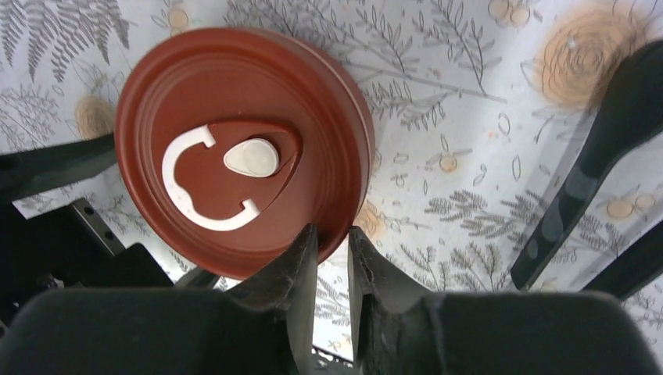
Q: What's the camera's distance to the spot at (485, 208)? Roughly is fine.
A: 0.19 metres
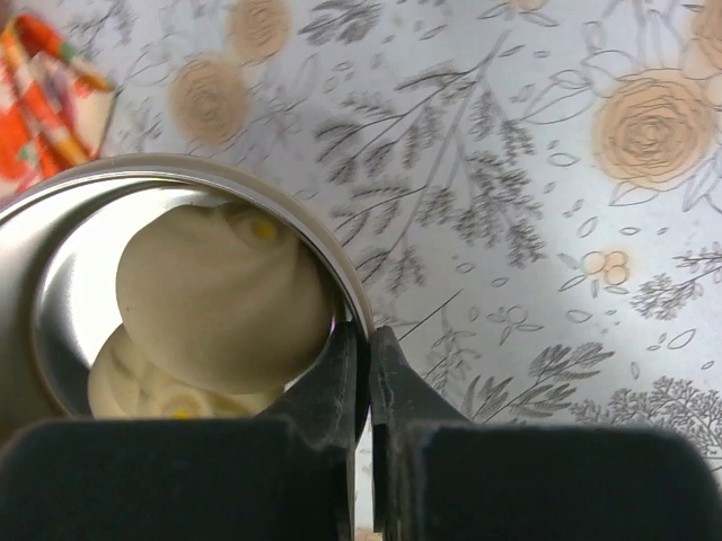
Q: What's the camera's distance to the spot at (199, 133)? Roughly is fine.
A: 0.23 metres
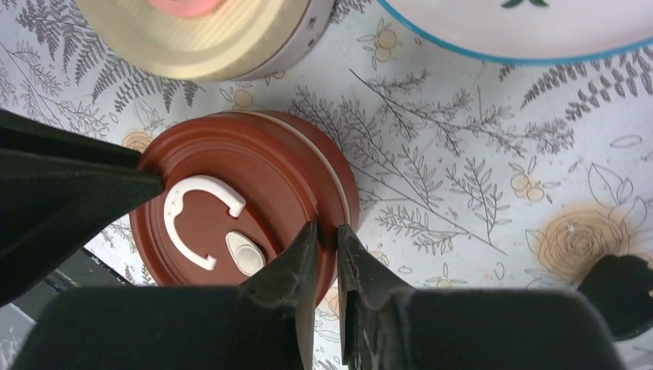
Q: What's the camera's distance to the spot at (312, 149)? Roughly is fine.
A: 0.16 metres
